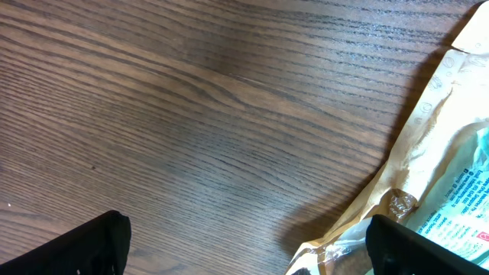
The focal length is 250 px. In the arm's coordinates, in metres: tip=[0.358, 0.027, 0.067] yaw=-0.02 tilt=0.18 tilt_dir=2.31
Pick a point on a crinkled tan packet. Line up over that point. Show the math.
Crinkled tan packet: pixel (451, 111)
Where the gripper would land: (258, 153)
Error right in the image ≈ 0.107 m
Error up in the image ≈ 0.034 m
Image right, in the arm's axes = (cos(yaw), sin(yaw)) = (cos(-0.02), sin(-0.02)) = (1.000, -0.020)
Image up, in the arm's axes = (-sin(yaw), cos(yaw)) = (0.020, 1.000)
Move = error right * image right + error up * image up = 0.107 * (1.000, -0.020) + 0.034 * (0.020, 1.000) = (0.108, 0.032) m
Target = tip + move = (0.358, 0.027) + (0.108, 0.032) = (0.466, 0.059) m
Length of the move = sqrt(0.108^2 + 0.032^2) = 0.113 m
Already lined up (within 0.02 m)? 0.113 >= 0.02, so no
